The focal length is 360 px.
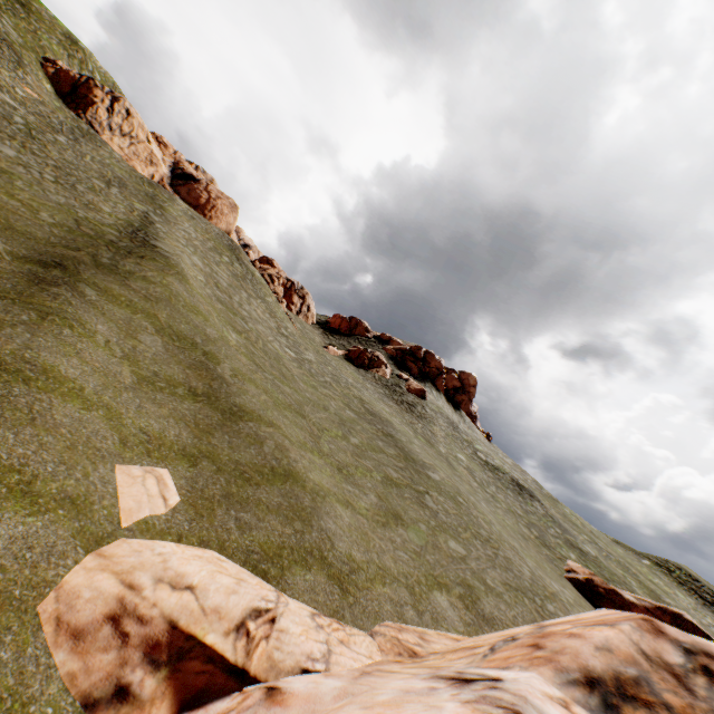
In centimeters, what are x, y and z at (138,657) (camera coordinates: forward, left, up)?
(538, 328, -453)

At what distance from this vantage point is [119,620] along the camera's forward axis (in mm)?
5559

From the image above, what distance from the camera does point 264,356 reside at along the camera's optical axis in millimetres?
22984

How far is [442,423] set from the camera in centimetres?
4216

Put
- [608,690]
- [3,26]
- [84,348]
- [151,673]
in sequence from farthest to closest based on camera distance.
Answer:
[3,26], [84,348], [151,673], [608,690]

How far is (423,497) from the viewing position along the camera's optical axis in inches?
773

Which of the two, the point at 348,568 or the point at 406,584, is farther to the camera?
the point at 406,584

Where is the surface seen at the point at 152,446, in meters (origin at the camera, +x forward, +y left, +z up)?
(9.70, 5.56, -2.44)

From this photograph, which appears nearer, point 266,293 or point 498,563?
point 498,563

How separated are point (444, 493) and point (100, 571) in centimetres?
1907

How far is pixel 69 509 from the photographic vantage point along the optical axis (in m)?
6.56

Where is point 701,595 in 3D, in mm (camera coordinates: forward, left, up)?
(46656, -44980, -31128)

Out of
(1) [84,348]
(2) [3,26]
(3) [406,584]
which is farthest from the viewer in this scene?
(2) [3,26]

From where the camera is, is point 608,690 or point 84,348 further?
point 84,348

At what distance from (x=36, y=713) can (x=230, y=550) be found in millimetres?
4234

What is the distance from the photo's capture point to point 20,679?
4.51 metres

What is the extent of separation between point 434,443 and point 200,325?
25.5 metres

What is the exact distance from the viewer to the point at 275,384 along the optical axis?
65.4 feet

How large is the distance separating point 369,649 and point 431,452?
78.0ft

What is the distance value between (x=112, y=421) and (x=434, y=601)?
11323mm

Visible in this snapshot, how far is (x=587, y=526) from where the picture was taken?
51.4 m

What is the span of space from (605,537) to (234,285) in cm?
6140

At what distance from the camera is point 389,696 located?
15.2 feet
